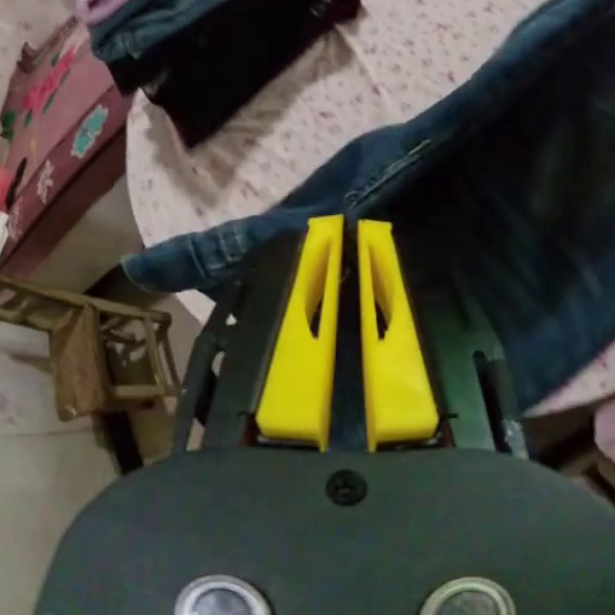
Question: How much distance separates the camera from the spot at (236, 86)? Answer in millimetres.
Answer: 440 mm

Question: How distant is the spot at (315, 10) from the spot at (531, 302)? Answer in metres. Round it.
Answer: 0.52 m

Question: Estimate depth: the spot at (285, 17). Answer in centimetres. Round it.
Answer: 38 cm

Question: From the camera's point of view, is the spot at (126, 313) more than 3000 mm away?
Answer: no

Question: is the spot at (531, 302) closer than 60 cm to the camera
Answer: yes

